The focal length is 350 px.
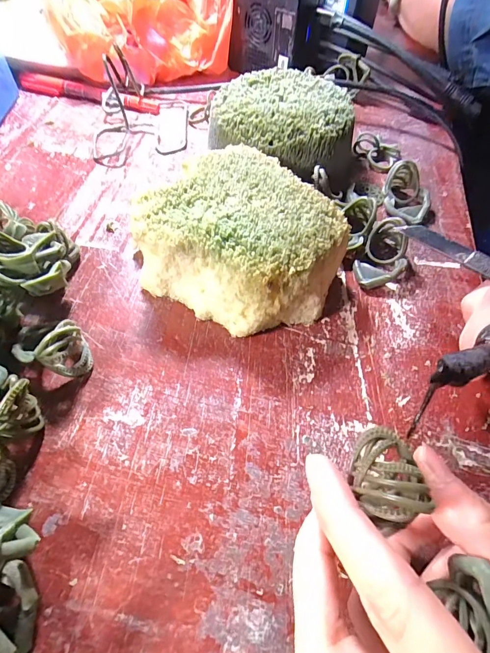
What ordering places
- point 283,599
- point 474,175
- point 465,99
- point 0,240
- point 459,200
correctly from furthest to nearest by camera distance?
point 474,175 → point 465,99 → point 459,200 → point 0,240 → point 283,599

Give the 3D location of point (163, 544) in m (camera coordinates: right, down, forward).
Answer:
(-0.032, 0.087, 0.140)

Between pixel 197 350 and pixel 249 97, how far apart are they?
18.9cm

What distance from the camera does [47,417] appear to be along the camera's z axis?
0.550 ft

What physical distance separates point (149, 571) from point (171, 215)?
16.1 centimetres

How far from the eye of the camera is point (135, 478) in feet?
0.502

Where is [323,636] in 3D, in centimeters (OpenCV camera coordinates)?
(2.2, 8.7, 9.9)

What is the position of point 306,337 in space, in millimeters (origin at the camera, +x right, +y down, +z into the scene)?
(34, 6, 194)

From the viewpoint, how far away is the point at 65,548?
13.8cm

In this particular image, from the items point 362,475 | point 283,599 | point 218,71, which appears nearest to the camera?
point 362,475

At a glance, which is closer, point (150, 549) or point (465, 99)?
point (150, 549)

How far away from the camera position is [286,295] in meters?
0.178

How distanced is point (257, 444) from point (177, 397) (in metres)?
0.045

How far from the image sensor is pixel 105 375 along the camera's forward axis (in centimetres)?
17.9

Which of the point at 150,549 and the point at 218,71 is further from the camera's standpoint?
the point at 218,71

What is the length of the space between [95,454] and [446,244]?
0.196 meters

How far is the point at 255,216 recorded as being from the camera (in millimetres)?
186

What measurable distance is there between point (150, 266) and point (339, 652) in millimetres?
170

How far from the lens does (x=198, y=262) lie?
182 millimetres

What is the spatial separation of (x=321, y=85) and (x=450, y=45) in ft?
0.778

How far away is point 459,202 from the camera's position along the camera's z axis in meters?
0.263

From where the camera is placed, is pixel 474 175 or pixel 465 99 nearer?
pixel 465 99

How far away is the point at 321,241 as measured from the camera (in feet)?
0.590
